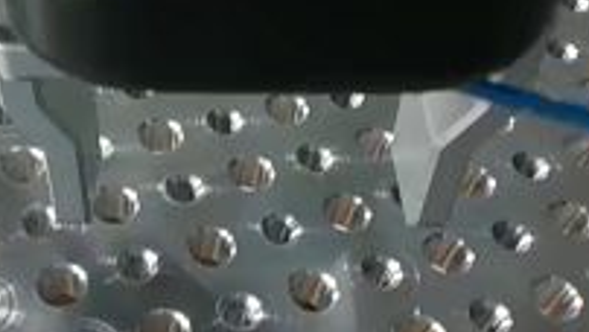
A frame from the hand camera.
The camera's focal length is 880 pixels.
Who is nearer to the camera, the point at 115,298 or the point at 389,123? Return JSON.
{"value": "point at 115,298"}
What's the length of the vector from the point at 115,298 to the point at 421,327? Measure in millimetres. Return JSON.
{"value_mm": 55}
Let me know the depth of the point at 421,327. Measure in millimetres. Return JSON.
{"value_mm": 162}
